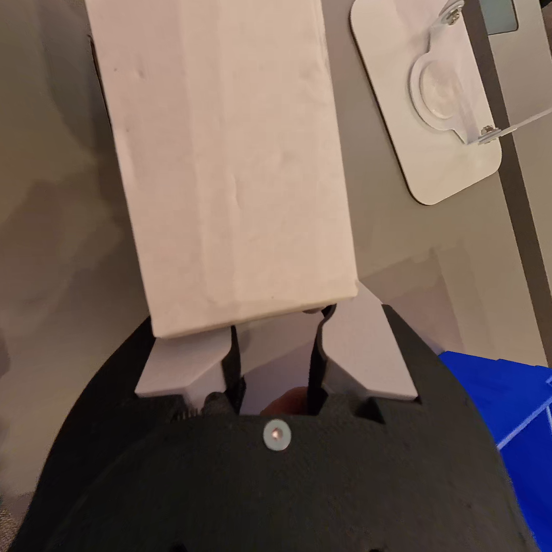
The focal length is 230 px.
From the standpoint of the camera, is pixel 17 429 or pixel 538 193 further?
pixel 538 193

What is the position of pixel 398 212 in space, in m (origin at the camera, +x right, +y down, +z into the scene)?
(0.135, -0.070, 0.256)

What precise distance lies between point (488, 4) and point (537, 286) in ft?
1.26

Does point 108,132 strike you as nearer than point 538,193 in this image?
Yes

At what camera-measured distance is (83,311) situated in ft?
0.55

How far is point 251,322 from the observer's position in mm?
205

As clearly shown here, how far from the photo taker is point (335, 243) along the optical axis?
0.06m

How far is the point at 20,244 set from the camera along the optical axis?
0.514 feet

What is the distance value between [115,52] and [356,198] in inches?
8.89

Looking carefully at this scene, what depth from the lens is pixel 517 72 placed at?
0.32 metres

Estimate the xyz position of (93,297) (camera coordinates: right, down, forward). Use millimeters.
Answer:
(-133, 16, 169)

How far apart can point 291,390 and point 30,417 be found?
0.19m

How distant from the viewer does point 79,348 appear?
0.17m

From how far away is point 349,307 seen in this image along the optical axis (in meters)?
0.09

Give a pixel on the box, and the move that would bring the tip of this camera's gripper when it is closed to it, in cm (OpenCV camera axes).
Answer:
(226,149), offset (-1.2, -1.6, -9.7)

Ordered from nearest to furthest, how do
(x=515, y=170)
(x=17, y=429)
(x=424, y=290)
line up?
(x=17, y=429) < (x=424, y=290) < (x=515, y=170)

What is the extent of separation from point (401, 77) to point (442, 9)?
0.08 m

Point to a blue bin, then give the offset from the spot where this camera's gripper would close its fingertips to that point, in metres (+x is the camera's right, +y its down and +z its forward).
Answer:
[507,418], offset (0.165, 0.116, 0.013)

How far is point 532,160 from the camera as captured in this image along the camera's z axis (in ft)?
1.08
